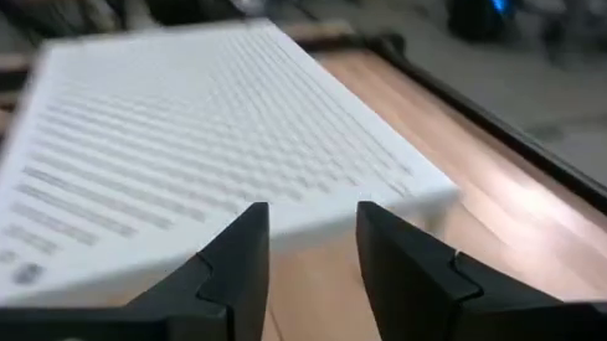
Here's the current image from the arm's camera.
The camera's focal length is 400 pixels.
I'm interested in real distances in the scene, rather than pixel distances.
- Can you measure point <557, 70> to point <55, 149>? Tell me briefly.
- distance from point <557, 70> to point <55, 149> is roughly 341.7 cm
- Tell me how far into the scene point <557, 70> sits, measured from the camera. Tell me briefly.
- The camera depth at point <557, 70> is 294.1 cm.
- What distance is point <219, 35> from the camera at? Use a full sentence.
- From the viewpoint of this photo, point <219, 35> is 40.6 cm away.
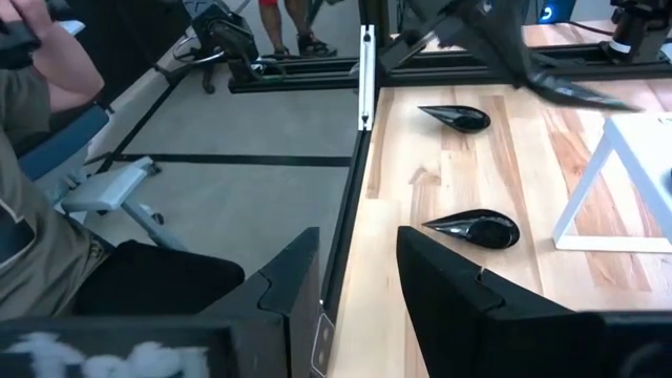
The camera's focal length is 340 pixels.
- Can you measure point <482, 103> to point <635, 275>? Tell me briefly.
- distance from point <482, 103> to point <635, 275> is roughly 28.1 cm
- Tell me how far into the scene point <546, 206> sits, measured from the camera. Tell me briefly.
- The camera depth at point <546, 206> is 36.5 cm.
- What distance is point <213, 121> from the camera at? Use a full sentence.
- From the viewpoint of this photo, point <213, 121> is 202.0 cm away.
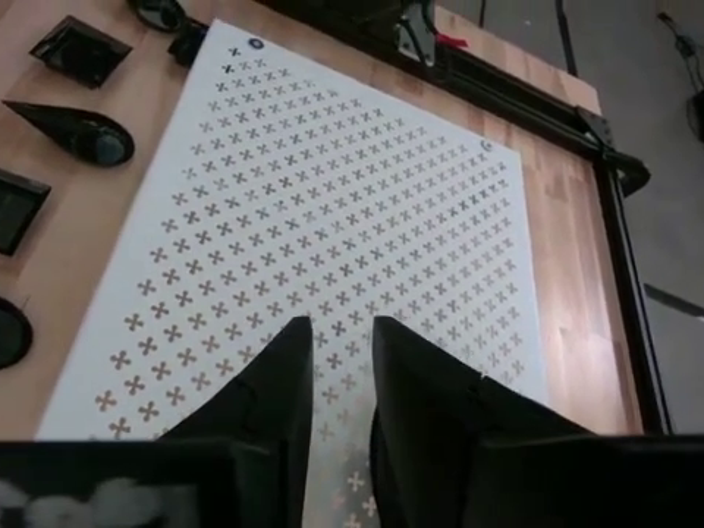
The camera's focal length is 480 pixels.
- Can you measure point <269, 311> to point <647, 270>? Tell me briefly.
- distance from point <269, 311> to point <647, 270> is roughly 233.0 cm
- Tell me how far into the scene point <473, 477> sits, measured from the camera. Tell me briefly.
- The camera depth at point <473, 477> is 6.6 cm.
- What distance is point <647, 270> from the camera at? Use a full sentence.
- From the viewpoint of this photo, point <647, 270> is 215.5 cm away.
